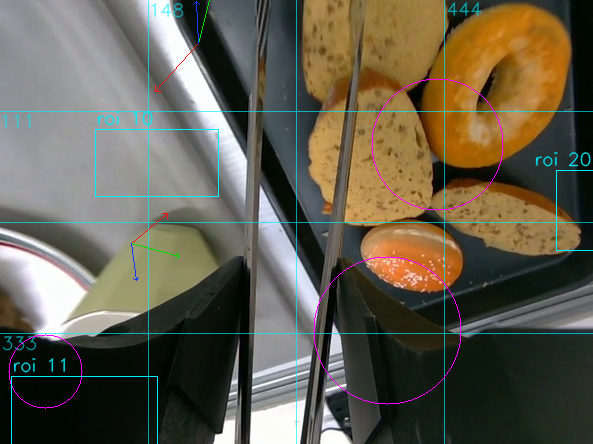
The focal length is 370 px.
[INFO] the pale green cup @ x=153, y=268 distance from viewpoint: 22.2 cm
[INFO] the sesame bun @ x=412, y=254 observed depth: 26.6 cm
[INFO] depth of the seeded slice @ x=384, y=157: 23.0 cm
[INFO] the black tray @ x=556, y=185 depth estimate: 28.7 cm
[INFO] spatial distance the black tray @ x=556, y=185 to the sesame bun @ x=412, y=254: 13.4 cm
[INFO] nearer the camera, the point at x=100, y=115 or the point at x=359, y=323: the point at x=359, y=323
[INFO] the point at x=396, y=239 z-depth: 27.2 cm
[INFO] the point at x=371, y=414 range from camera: 6.9 cm
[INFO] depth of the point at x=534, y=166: 27.8 cm
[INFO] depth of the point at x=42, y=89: 23.4 cm
